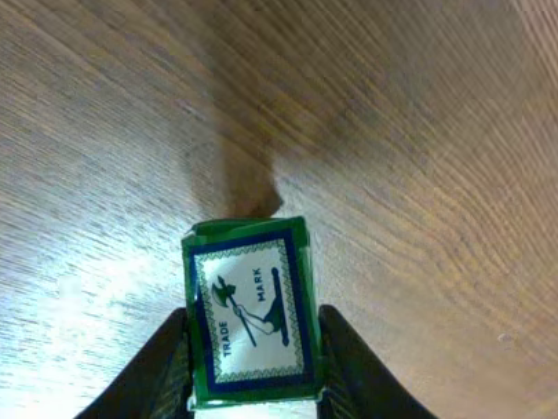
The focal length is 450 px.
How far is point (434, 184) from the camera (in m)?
0.196
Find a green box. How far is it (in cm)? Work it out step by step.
Location: (247, 298)
Edges: (187, 316), (315, 309)
Apparent size = sqrt((315 - 187)^2 + (316 - 309)^2) = 128 px
Real size ≈ 2.5 cm
Distance from the camera = focal length * real size / apparent size = 450 * 2.5 / 128 = 8.8 cm
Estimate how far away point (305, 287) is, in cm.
8.6
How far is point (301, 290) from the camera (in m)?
0.086
